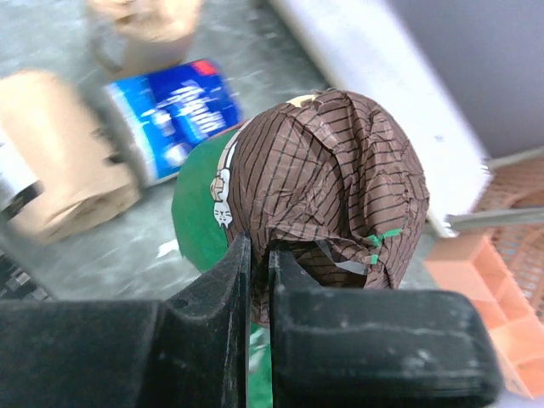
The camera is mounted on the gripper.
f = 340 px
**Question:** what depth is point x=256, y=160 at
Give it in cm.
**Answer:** 13.5 centimeters

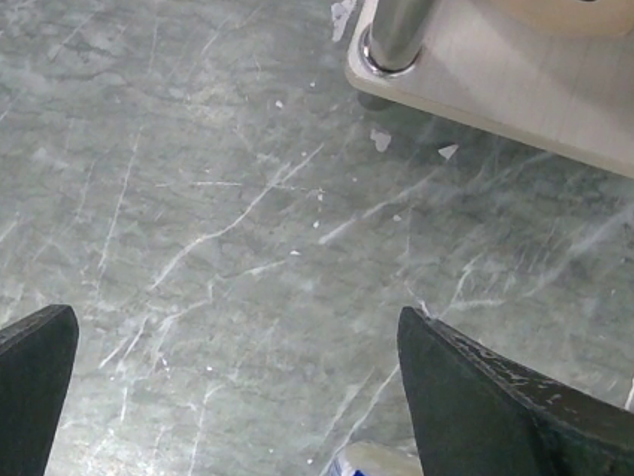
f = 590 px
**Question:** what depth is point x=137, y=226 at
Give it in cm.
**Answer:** 34.2 centimeters

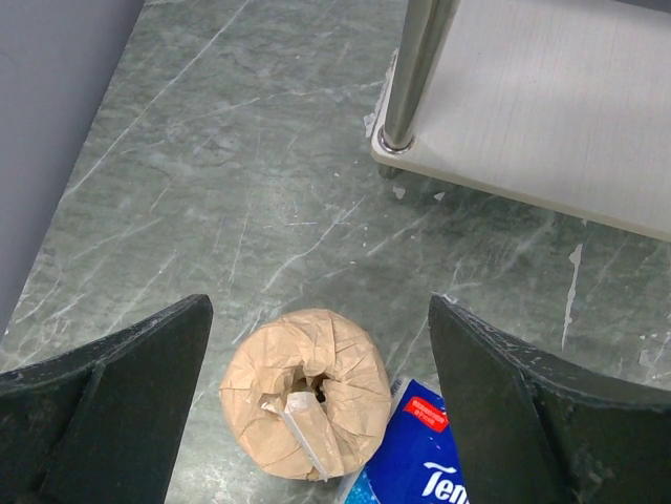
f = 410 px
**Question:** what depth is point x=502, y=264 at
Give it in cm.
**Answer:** 38.6 centimeters

